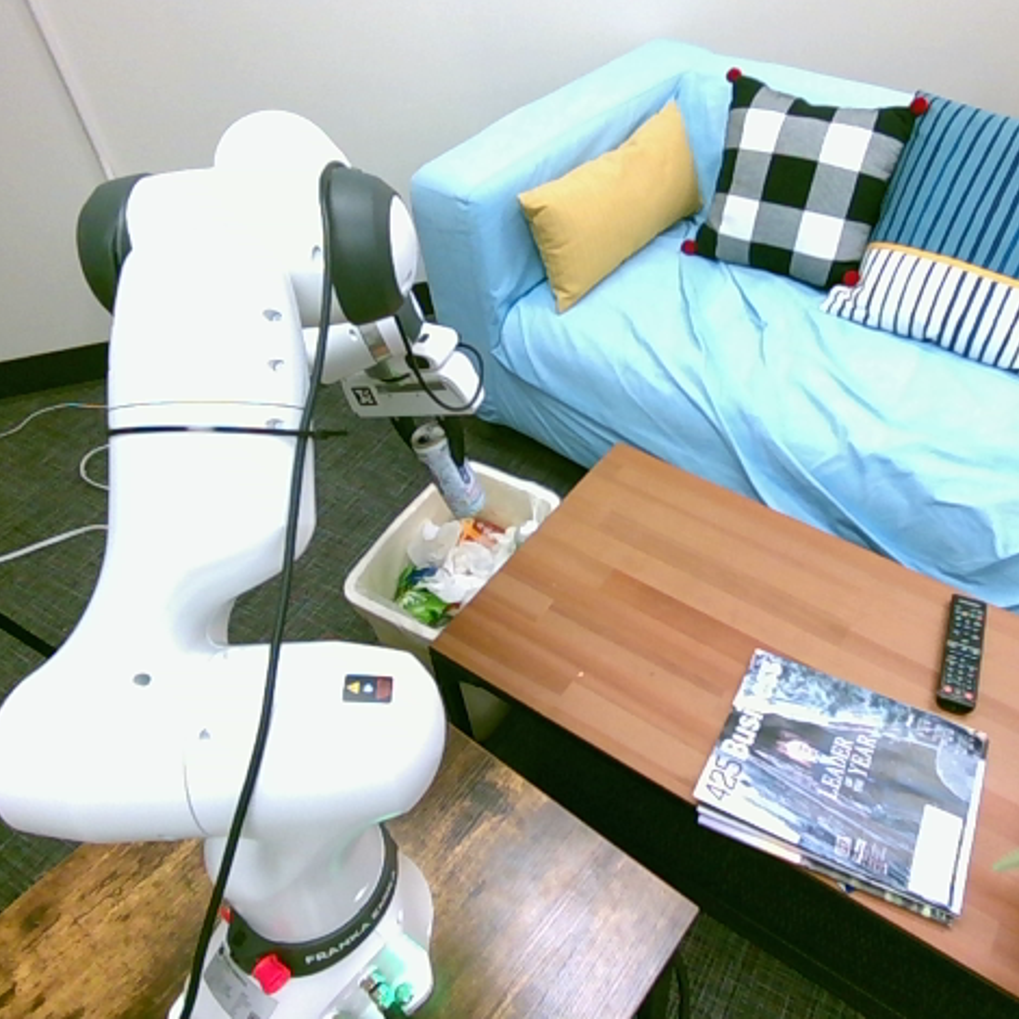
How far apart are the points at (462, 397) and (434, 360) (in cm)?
6.3
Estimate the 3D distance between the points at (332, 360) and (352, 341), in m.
0.03
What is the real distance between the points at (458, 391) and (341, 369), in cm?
16.9
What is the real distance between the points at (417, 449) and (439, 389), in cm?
13.8
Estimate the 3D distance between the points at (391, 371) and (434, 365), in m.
0.06
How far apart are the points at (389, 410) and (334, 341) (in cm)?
22.9
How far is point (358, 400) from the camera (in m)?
1.17
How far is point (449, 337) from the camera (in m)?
1.08
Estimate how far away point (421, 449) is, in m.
1.21
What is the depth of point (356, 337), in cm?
94.6
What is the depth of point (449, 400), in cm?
111.0
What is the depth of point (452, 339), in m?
1.08
